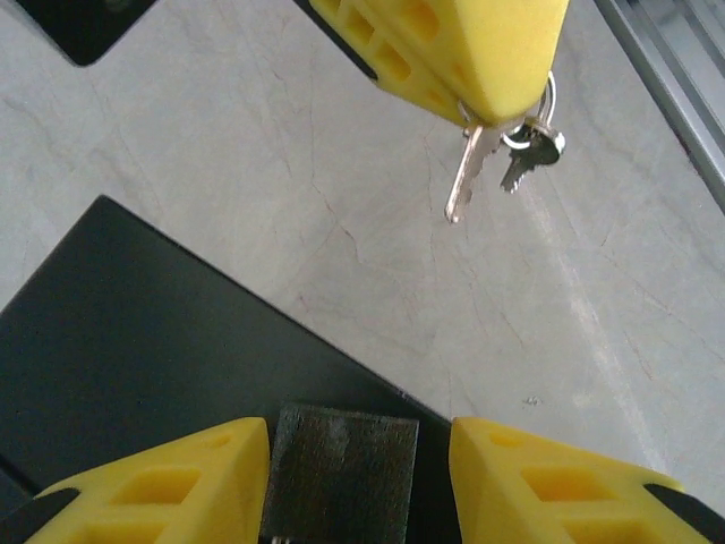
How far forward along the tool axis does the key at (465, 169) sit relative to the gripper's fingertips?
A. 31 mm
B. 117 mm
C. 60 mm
A. 31 mm

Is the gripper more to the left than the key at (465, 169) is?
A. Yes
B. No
A. Yes

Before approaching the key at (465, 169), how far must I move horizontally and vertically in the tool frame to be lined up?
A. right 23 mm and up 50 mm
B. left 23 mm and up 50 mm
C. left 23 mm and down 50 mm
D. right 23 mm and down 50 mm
A. right 23 mm and up 50 mm

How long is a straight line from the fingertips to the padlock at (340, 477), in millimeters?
9 mm

